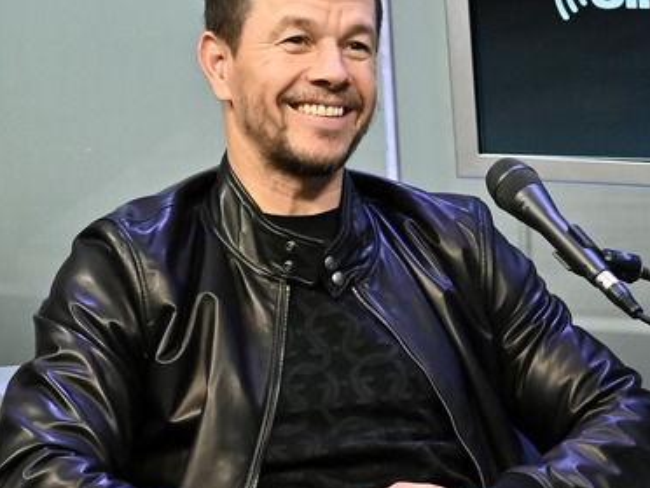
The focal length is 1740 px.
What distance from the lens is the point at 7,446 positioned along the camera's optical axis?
2.16m

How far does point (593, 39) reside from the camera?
10.1 ft

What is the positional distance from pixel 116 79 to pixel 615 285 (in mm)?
2219

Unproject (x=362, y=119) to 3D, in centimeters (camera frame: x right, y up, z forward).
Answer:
(5, 17, 244)

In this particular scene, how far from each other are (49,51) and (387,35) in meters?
0.74

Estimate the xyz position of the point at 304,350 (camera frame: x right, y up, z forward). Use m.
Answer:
(-0.03, -0.14, 2.34)

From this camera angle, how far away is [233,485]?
2.26 meters

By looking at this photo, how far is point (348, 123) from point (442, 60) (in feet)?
4.53

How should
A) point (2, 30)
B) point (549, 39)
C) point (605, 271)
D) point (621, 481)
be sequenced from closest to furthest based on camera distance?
point (605, 271) → point (621, 481) → point (549, 39) → point (2, 30)

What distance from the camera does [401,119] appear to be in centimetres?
378

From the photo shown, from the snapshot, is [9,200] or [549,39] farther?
[9,200]

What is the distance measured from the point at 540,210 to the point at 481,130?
4.24 ft

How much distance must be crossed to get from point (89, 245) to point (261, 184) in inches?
10.0

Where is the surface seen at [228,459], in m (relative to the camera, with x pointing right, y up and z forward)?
(-0.13, -0.28, 2.27)

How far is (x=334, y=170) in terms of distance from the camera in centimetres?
240

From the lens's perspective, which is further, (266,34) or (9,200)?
(9,200)

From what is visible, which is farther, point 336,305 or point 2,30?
point 2,30

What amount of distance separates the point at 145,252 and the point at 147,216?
0.25ft

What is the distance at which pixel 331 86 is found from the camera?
2.39m

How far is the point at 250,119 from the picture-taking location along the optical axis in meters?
2.41

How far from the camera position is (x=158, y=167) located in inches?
151

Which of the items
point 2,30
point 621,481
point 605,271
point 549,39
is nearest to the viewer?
point 605,271

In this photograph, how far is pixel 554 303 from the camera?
252 cm
